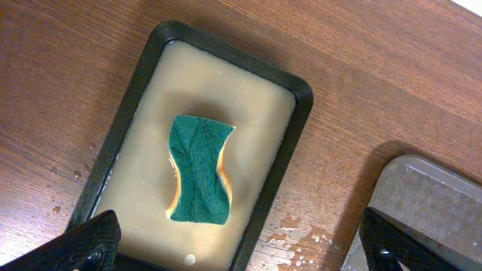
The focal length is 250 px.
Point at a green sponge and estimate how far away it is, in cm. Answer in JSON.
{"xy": [198, 134], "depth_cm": 26.5}
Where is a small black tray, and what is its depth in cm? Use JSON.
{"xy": [173, 30], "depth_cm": 26.7}
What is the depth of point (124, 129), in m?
0.275
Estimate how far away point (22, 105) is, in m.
0.274
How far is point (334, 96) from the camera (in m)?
0.325
